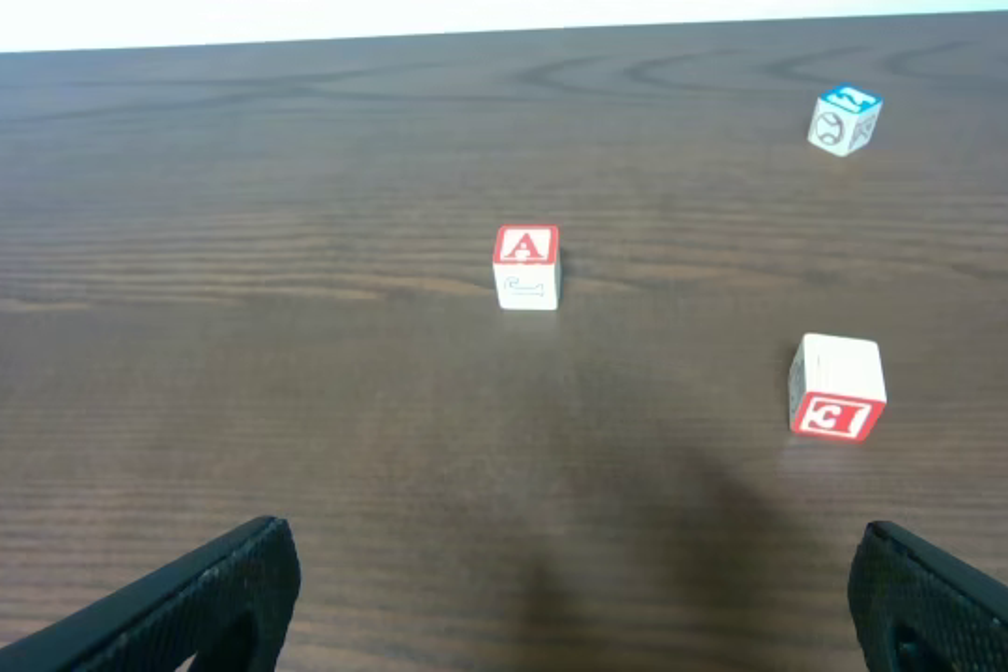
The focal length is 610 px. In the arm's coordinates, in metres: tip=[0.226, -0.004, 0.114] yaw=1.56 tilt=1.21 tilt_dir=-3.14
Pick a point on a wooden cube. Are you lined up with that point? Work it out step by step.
Wooden cube: pixel (835, 376)
Where the gripper would land if lowered straight down: below the picture
Error right in the picture: about 0.102 m
Error up in the picture: about 0.110 m
Picture right, in the arm's axes = (cos(yaw), sin(yaw)) = (cos(1.56), sin(1.56)) = (0.011, 1.000)
Picture up, in the arm's axes = (-sin(yaw), cos(yaw)) = (-1.000, 0.011)
Move = error right * picture right + error up * picture up = 0.102 * (0.011, 1.000) + 0.110 * (-1.000, 0.011) = (-0.109, 0.103) m
New position = tip + move = (0.226, -0.004) + (-0.109, 0.103) = (0.117, 0.099) m
Length of the move = sqrt((-0.109)^2 + 0.103^2) = 0.150 m
Lined up (within 0.02 m)? 0.150 >= 0.02, so no
